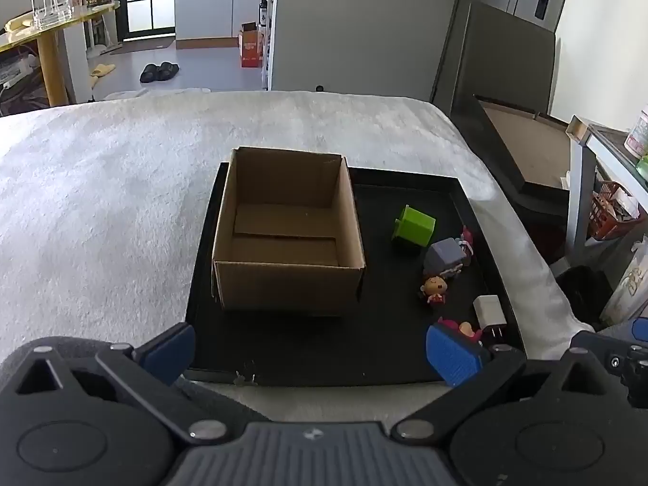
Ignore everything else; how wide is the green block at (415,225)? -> 5.4 cm.
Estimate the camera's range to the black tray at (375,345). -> 38.6 cm.
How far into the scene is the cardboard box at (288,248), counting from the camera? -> 45.5 cm.
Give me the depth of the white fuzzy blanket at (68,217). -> 47.1 cm.
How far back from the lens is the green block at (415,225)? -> 46.1 cm.
